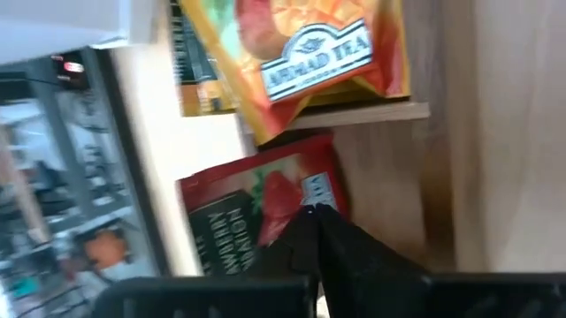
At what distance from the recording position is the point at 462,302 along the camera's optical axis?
0.118ft

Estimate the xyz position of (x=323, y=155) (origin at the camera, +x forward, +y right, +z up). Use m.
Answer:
(0.133, 0.017, 0.003)

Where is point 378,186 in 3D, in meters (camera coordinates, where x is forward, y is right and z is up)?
(0.139, 0.045, -0.012)

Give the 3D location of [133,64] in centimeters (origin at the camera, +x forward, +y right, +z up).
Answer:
(27.5, -14.6, 9.4)

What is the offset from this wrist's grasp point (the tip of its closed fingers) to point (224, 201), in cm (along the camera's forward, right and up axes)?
(0.0, -3.4, 0.4)

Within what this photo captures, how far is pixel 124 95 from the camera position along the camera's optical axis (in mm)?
312

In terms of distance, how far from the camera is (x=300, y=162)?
0.125 meters

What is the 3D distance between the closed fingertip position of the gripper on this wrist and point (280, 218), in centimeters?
1.6

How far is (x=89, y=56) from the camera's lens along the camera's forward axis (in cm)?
29.7

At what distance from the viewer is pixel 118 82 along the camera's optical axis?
31.0 centimetres

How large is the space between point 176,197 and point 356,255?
0.901ft

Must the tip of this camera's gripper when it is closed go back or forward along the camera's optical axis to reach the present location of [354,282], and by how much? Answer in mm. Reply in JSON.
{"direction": "back", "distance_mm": 47}

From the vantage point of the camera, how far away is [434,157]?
123 millimetres

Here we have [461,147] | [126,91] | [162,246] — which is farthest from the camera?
[162,246]

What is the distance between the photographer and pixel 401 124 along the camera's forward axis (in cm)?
12.6

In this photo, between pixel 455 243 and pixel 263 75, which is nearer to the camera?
pixel 263 75

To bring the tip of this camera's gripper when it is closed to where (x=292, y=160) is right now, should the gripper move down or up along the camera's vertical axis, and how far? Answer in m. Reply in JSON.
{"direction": "up", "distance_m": 0.020}

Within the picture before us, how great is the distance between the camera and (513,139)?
104 mm

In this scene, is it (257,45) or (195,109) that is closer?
(257,45)

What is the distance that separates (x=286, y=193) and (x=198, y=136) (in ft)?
0.474

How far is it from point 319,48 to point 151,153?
0.271 metres

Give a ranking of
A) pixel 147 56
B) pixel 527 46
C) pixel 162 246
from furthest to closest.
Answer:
pixel 162 246 → pixel 147 56 → pixel 527 46

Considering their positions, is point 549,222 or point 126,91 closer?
point 549,222

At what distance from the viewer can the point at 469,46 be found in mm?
104

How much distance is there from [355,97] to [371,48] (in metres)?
0.022

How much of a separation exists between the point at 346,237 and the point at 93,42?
0.822 feet

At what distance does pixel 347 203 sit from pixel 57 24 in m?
0.211
